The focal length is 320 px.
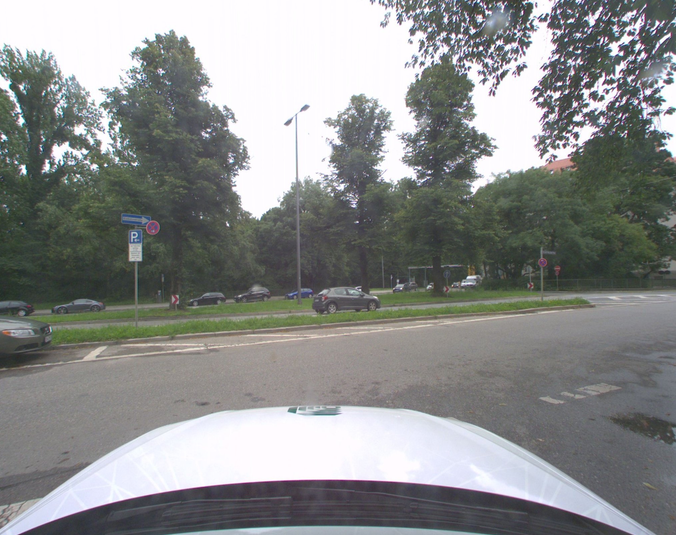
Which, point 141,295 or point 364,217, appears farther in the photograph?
point 141,295

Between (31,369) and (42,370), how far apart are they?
25.0 inches

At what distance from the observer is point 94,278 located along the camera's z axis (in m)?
38.4

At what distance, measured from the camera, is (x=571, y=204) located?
38398mm

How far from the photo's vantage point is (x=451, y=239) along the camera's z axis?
95.8 ft

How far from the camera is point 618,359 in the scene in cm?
661

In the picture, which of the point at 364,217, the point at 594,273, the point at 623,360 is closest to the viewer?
the point at 623,360

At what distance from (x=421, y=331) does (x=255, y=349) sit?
5.24m

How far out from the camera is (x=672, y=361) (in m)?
6.41

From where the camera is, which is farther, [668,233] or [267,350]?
[668,233]

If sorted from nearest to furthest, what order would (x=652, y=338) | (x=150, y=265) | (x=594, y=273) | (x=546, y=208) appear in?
1. (x=652, y=338)
2. (x=546, y=208)
3. (x=150, y=265)
4. (x=594, y=273)

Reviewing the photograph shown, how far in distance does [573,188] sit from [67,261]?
4675 centimetres

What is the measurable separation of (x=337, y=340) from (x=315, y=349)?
109 cm

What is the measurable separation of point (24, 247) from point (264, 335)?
141 feet

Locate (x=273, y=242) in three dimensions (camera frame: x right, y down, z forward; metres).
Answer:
(-10.41, -3.87, 50.41)

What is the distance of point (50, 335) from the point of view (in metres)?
6.90

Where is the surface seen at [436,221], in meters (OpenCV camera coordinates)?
(7.39, -3.43, 26.01)

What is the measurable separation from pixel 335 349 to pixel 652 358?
6.14 meters

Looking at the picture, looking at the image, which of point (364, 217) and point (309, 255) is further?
point (309, 255)

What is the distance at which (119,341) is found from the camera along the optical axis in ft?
27.1

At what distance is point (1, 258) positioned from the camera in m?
31.5

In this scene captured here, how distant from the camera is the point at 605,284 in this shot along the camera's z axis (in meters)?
46.0

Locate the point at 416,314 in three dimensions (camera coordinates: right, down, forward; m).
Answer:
(3.04, 1.86, 13.21)
